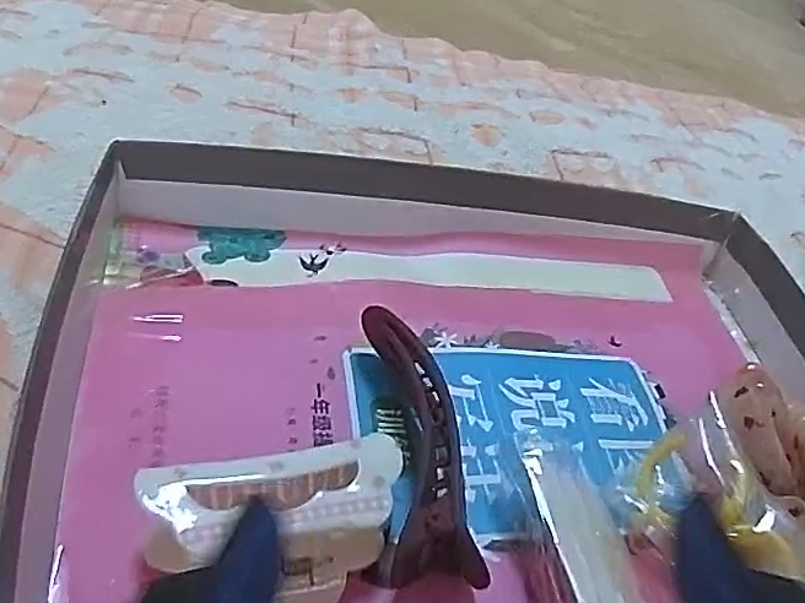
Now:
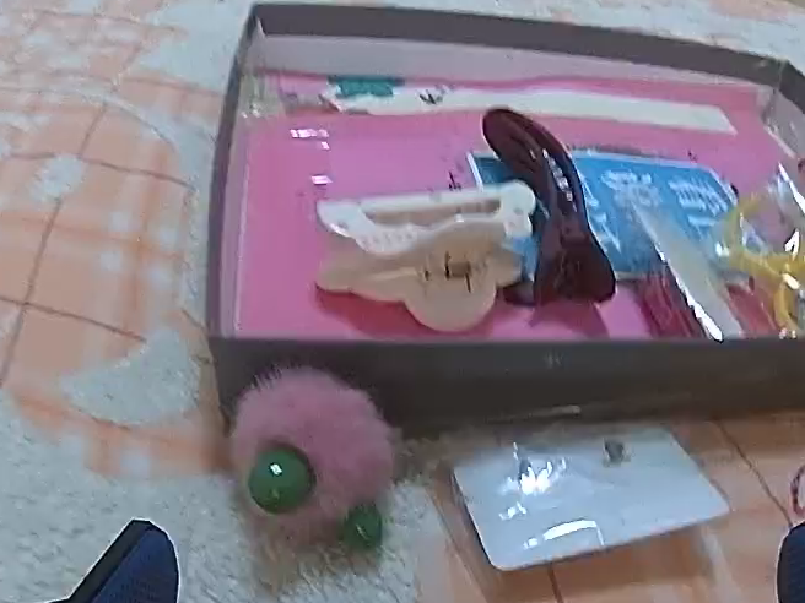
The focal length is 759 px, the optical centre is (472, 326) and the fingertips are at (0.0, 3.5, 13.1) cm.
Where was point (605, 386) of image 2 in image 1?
out of view
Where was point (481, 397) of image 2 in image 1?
out of view
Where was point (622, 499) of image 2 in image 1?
out of view
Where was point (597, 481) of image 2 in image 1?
out of view
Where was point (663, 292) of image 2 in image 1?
[551, 575]
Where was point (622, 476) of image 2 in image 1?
out of view
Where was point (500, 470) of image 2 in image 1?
out of view
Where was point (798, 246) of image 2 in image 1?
[721, 510]
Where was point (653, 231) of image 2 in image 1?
[545, 500]
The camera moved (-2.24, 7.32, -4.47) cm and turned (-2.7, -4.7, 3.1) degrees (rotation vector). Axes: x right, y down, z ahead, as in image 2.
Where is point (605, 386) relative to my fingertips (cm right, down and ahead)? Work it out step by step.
Match in image 1: out of view, so can't triangulate
Depth by eye ≈ 20.9 cm
Right of the camera = (x − centre x) × depth ÷ focal length = (605 − 472) × 20.9 ÷ 759 = 3.7 cm
Down from the camera = (y − centre y) × depth ÷ focal length = (386 − 326) × 20.9 ÷ 759 = 1.7 cm
From the fingertips = (right, down, depth) − fingertips = (3.7, 1.7, 20.9) − (0.0, 3.5, 13.1) = (3.7, -1.8, 7.8) cm
Between the fingers? no
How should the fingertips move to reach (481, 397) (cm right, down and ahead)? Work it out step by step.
Match in image 1: out of view, so can't triangulate
Depth by eye ≈ 20.1 cm
Right of the camera = (x − centre x) × depth ÷ focal length = (481 − 472) × 20.1 ÷ 759 = 0.2 cm
Down from the camera = (y − centre y) × depth ÷ focal length = (397 − 326) × 20.1 ÷ 759 = 1.9 cm
From the fingertips = (right, down, depth) − fingertips = (0.2, 1.9, 20.1) − (0.0, 3.5, 13.1) = (0.2, -1.6, 7.0) cm
Between the fingers? no
